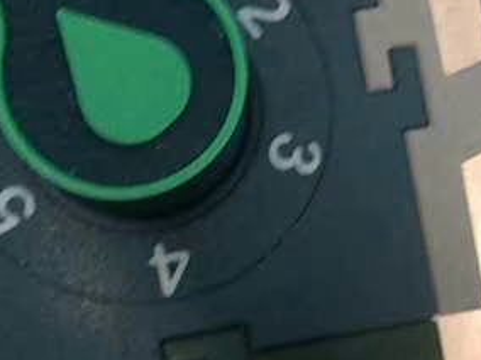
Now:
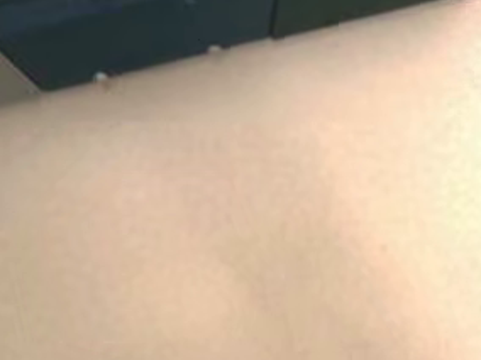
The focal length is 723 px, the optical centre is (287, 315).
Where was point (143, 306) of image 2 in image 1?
out of view
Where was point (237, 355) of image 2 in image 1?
out of view
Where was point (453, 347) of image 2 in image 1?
out of view
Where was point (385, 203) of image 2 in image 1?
out of view
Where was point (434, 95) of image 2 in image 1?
out of view
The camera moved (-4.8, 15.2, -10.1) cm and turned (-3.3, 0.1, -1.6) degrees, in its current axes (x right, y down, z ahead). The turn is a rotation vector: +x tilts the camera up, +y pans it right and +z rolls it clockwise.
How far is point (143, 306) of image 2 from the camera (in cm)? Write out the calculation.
Same point in image 1: out of view, so can't triangulate
Estimated depth ≈ 32.5 cm
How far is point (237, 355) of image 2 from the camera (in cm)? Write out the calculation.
Same point in image 1: out of view, so can't triangulate
Estimated depth ≈ 32.9 cm
